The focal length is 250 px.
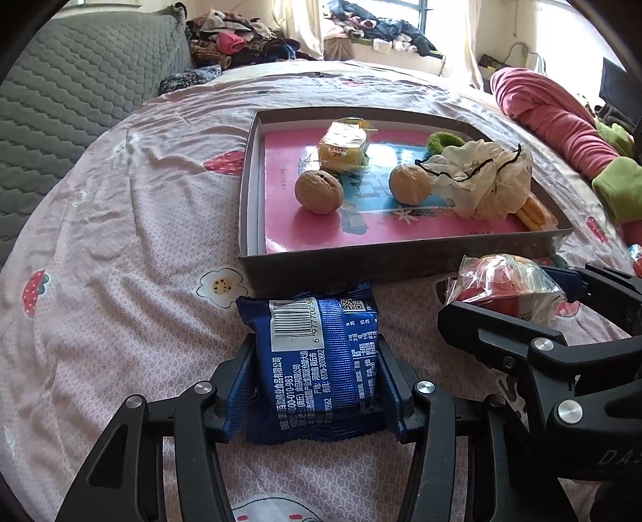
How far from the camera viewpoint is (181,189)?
20.1 cm

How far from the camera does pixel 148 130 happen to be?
0.316 meters

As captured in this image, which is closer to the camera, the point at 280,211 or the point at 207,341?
the point at 207,341

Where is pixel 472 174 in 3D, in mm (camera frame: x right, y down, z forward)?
(120, -77, 154)

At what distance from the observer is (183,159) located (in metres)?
0.235

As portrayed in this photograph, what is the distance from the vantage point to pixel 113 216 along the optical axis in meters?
0.178

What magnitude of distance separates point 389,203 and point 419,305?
92 millimetres

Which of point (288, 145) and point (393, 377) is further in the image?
point (288, 145)

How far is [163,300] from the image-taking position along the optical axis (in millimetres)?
129

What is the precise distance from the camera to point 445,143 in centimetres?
24.5

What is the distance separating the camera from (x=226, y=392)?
7.1 cm

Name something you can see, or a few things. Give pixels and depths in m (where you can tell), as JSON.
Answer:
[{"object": "blue snack packet", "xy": [321, 353], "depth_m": 0.091}, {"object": "grey tray", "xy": [361, 263], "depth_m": 0.125}, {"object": "pink blanket roll", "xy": [554, 117]}]

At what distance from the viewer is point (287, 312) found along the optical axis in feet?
0.323

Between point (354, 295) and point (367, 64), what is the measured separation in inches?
60.11

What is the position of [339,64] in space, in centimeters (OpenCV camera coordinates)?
(10.7, -107.9, 93.9)

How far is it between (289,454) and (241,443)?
0.071ft

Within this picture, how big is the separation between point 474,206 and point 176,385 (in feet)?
0.743

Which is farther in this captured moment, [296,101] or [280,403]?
[296,101]
